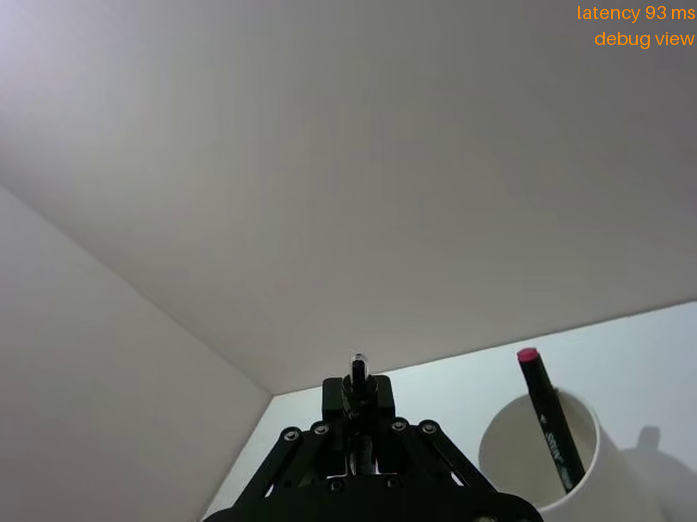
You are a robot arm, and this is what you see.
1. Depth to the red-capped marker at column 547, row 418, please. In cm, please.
27.7
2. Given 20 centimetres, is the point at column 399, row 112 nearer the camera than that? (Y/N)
N.
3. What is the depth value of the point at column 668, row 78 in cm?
29.6
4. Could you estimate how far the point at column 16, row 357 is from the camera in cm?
71.3
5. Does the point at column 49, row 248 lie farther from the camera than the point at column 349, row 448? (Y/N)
Y.
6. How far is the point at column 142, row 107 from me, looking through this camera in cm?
50.2
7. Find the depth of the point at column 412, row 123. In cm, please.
39.2
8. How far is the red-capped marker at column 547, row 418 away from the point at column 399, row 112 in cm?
27.6
